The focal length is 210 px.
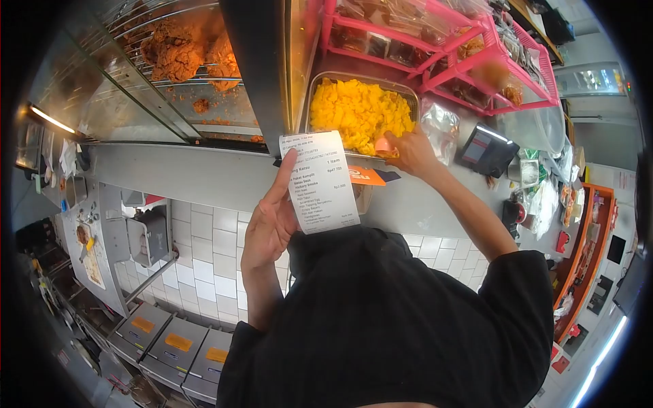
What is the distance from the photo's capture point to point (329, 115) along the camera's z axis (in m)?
0.485

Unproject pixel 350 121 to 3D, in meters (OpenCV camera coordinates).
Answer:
(0.045, -0.191, 0.486)

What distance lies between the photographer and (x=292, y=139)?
0.260m

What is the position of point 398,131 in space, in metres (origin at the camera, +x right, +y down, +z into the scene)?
(0.177, -0.181, 0.514)

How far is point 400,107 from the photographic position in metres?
0.503

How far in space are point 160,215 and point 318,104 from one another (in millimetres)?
1472

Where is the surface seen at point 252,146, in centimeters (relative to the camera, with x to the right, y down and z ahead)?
(-16.9, -11.4, 41.8)

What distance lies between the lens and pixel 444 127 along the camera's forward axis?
1.824ft

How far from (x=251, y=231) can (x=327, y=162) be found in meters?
0.125

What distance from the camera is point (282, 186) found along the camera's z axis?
237mm

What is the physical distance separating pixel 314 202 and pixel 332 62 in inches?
19.76

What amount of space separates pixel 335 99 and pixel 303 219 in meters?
0.348

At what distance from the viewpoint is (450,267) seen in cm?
158.5

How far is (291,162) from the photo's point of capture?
0.811 ft

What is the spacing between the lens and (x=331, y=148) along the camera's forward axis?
0.832ft

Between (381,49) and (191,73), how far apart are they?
1.681ft

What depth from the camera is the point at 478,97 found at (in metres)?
0.503
